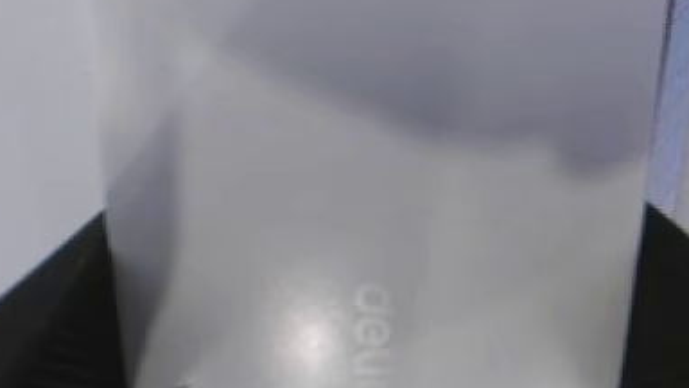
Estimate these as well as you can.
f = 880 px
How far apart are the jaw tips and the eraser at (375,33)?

4.3 centimeters

